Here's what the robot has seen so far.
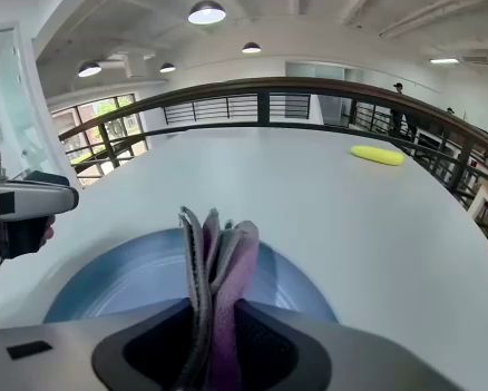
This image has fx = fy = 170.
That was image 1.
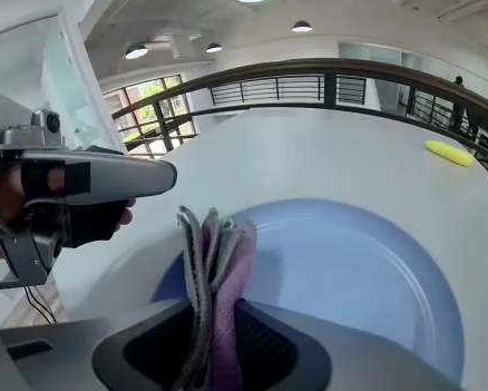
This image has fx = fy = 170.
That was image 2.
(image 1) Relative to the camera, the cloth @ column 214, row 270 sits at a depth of 9.6 centimetres.
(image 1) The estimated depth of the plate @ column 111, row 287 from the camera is 12.6 centimetres.
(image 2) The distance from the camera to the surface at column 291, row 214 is 18.8 centimetres.
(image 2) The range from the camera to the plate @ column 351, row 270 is 14.8 centimetres.
